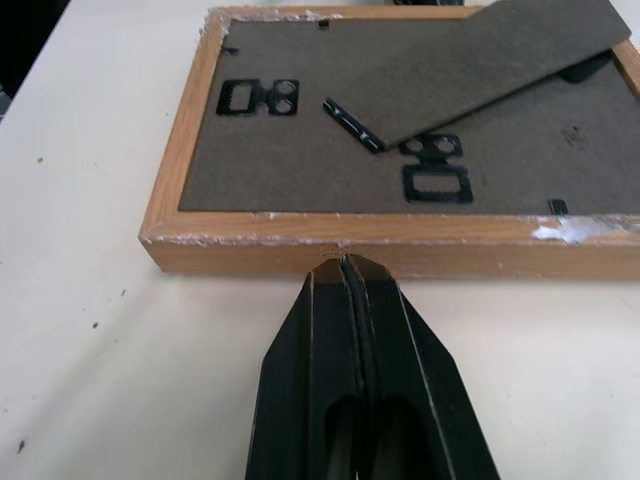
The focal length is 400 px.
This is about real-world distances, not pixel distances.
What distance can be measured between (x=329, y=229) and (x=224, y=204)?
30mm

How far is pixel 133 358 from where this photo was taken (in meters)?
0.111

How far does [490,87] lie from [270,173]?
3.11 inches

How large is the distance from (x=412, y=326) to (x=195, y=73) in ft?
0.398

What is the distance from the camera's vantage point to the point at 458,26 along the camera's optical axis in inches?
5.67

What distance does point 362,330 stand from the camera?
2.55 inches

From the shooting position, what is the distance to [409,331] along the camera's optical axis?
66 millimetres

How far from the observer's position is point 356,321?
0.067 m

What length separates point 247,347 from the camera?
111mm

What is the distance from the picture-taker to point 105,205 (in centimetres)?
13.8

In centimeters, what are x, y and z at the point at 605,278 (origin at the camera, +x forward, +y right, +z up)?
(11.8, 8.8, -1.2)

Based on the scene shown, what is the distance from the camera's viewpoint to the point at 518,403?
103 mm

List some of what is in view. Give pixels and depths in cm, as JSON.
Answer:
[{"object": "fold-out stand", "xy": [479, 65], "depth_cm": 13.5}]

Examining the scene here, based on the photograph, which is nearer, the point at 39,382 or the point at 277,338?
the point at 277,338

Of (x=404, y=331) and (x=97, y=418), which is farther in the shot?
(x=97, y=418)

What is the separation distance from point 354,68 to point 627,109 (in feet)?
0.298

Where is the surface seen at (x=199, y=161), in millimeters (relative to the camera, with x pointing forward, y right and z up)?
(118, -34, 23)
